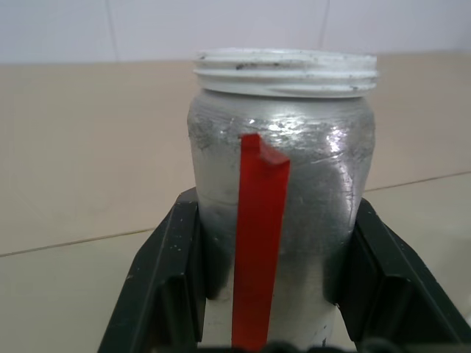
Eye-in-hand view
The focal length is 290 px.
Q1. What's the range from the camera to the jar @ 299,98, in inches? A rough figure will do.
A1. The jar @ 299,98 sits about 2 inches away.

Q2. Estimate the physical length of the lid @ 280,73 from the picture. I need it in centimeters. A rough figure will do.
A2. Best guess, 4 centimeters.

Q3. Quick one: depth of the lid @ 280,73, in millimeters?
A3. It's about 55 millimeters away.

